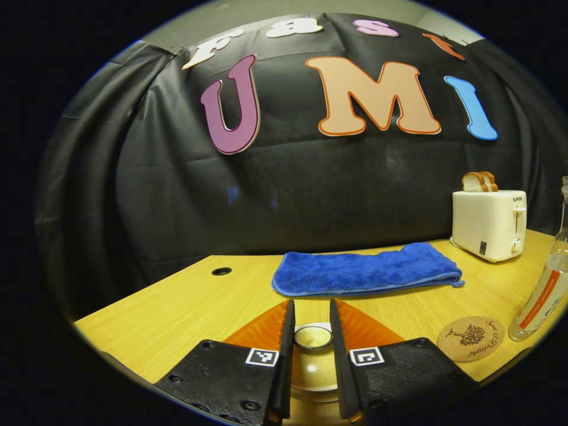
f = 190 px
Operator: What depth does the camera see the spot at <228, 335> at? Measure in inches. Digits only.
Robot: 7.6
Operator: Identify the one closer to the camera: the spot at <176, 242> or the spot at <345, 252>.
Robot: spot at <345, 252>
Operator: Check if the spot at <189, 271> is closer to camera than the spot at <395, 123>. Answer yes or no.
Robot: no
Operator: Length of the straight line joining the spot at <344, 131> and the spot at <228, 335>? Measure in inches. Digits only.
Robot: 19.9
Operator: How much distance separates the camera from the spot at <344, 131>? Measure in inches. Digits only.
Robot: 15.8
